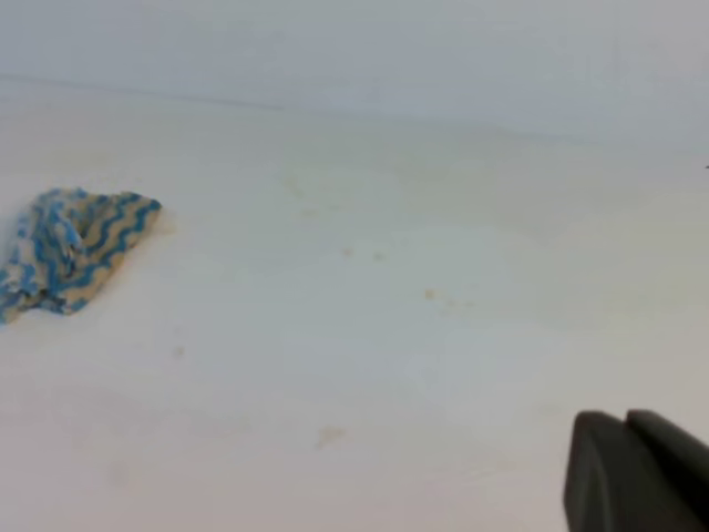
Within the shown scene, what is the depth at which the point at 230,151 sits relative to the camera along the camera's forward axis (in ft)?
1.740

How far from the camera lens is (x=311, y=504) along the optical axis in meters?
0.289

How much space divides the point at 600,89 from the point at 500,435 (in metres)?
0.370

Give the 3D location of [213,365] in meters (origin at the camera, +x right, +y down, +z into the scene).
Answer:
(-0.067, 0.041, 0.347)

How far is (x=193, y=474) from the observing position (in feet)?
0.968

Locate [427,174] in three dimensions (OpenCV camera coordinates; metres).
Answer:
(0.067, -0.087, 0.530)

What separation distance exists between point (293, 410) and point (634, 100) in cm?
43.1

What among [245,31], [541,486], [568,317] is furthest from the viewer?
[245,31]

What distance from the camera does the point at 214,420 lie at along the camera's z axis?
0.320 m

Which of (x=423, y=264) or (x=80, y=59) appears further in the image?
(x=80, y=59)

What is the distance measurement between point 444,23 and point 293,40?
0.123 m

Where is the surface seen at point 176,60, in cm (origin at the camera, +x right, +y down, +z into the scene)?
(-13.9, -18.9, 56.9)

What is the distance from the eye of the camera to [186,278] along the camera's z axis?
1.309ft

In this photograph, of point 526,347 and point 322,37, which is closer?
point 526,347

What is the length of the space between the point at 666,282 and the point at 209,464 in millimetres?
319

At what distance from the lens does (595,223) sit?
1.630ft

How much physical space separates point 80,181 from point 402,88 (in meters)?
0.273

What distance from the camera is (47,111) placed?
549 millimetres

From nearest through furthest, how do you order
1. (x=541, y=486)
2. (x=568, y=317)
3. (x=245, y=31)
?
1. (x=541, y=486)
2. (x=568, y=317)
3. (x=245, y=31)

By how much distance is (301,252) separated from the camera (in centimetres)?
43.3

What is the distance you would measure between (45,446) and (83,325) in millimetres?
78

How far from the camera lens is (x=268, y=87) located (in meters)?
0.579

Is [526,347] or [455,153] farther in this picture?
[455,153]
